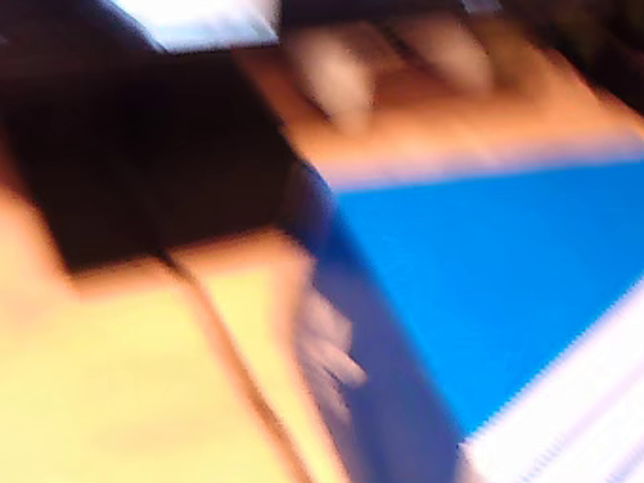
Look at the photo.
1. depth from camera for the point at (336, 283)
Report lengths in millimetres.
410 mm
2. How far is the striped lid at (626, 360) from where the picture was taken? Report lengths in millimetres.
359 mm
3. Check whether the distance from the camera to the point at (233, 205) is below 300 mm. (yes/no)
No
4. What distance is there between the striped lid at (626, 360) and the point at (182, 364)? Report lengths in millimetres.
231 mm
